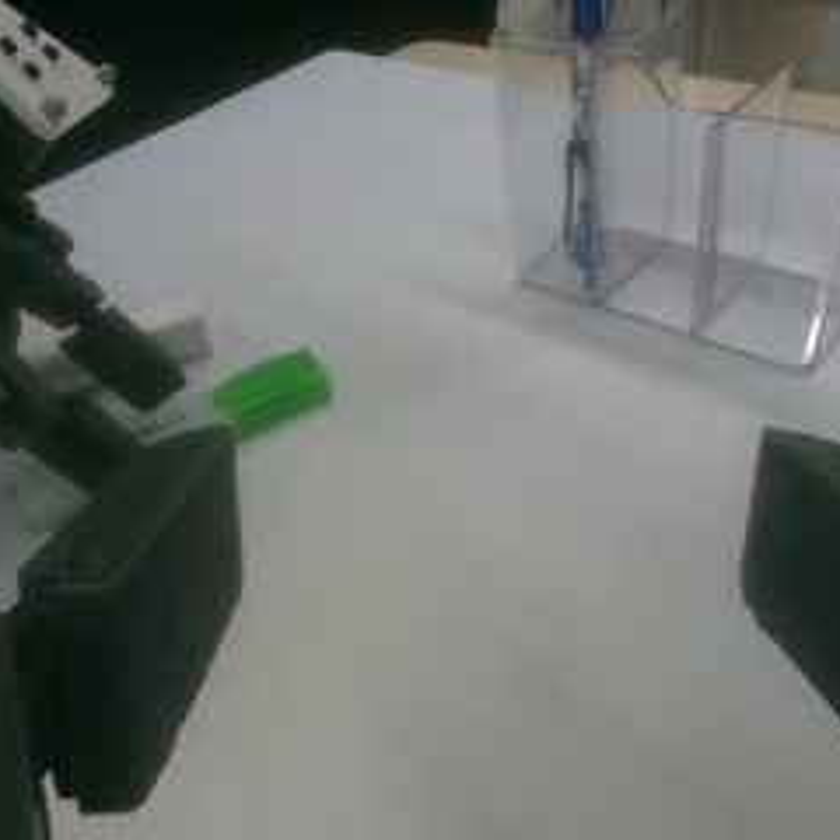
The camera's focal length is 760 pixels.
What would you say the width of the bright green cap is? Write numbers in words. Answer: twenty-two millimetres
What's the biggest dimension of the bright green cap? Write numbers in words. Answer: thirty-eight millimetres
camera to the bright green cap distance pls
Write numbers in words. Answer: two hundred eighty-one millimetres
